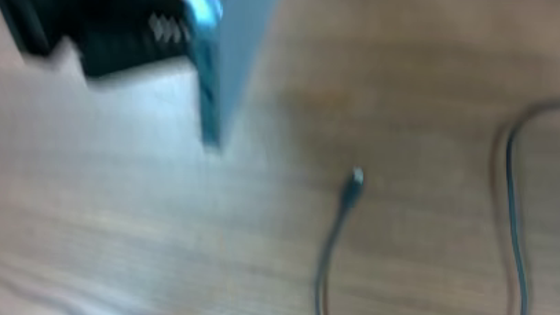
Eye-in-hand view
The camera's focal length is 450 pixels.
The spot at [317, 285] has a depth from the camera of 392 millimeters.
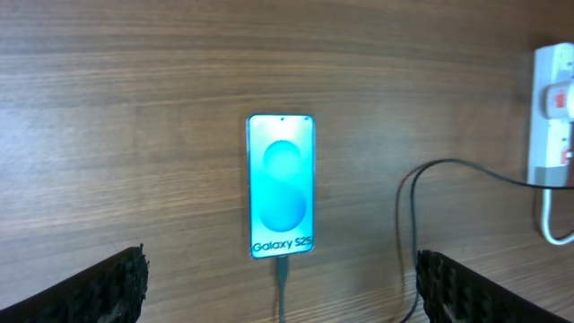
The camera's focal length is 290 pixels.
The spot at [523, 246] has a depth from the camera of 451 millimeters.
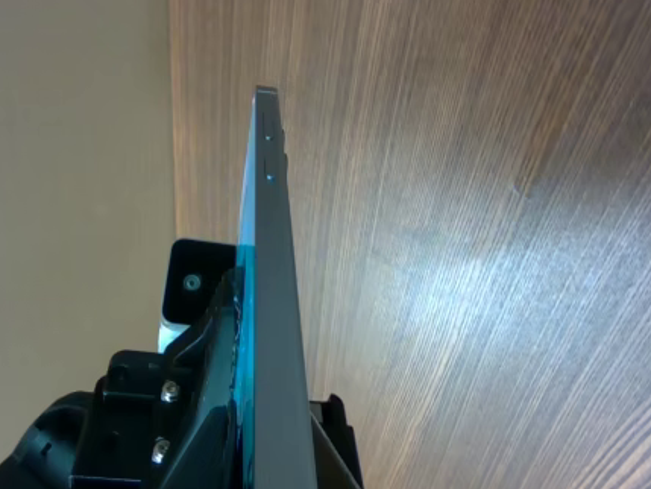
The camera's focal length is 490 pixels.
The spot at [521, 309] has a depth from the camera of 388 millimeters.
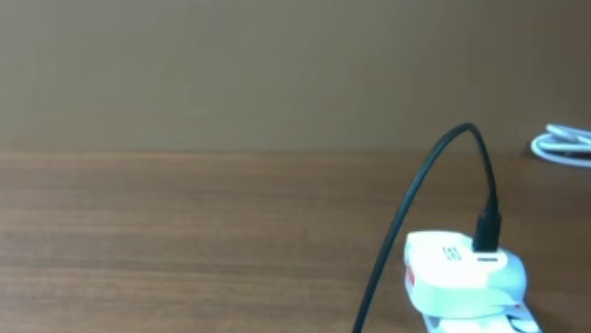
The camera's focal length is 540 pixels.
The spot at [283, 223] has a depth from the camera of 498 millimeters.
